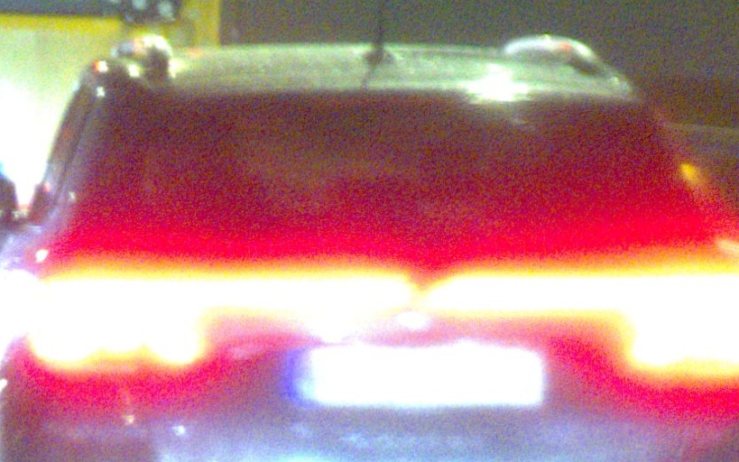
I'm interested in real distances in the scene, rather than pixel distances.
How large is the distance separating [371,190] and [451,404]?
43 cm

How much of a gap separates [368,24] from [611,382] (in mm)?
810

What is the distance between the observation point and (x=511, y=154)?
230 inches

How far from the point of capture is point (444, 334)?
5.80m

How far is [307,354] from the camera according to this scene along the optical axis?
5.78m

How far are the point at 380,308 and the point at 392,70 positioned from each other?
1.46 feet

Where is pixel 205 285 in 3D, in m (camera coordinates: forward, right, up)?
(5.71, -0.30, -0.10)

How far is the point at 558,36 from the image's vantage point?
19.3 ft

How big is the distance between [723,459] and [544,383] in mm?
390

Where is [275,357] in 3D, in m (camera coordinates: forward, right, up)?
(5.77, -0.17, -0.24)

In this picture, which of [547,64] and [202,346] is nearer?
[202,346]

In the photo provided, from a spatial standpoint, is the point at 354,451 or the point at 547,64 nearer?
the point at 354,451

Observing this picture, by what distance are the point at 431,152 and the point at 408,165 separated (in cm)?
5

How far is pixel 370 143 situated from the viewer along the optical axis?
5.84m

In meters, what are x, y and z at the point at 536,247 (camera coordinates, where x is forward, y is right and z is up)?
(5.83, 0.31, -0.03)

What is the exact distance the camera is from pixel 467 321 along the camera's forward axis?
5798mm

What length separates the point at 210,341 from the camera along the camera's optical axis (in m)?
5.81

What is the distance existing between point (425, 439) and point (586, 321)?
14.9 inches

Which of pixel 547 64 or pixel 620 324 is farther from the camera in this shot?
pixel 547 64

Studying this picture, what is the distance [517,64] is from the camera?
6378mm

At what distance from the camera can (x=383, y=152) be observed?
5902mm
